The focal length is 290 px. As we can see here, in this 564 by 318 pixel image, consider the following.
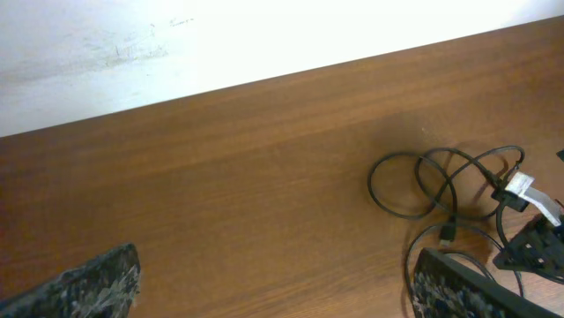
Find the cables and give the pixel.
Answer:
(441, 185)

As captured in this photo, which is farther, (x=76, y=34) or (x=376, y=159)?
(x=376, y=159)

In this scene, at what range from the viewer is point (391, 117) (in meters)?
0.56

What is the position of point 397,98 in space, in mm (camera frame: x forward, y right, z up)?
(581, 233, 124)

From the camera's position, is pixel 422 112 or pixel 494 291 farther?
pixel 422 112

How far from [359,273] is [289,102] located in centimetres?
33.7

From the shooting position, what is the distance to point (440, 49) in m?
0.64

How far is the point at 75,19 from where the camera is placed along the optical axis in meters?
0.38

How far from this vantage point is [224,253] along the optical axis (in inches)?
18.11

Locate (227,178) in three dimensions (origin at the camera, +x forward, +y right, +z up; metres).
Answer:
(0.511, -0.098, -0.034)

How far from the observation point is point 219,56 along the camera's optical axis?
1.680ft

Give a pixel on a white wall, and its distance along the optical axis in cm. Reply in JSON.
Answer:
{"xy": [176, 35], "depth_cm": 44.9}

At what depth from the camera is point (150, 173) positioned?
0.51 m

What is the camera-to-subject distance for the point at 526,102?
0.58 m

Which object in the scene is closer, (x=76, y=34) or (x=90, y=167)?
(x=76, y=34)

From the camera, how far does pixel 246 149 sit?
53.4cm

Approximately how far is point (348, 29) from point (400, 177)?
11.47 inches

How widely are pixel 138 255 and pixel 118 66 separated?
0.31m

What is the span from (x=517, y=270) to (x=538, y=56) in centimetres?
49.8
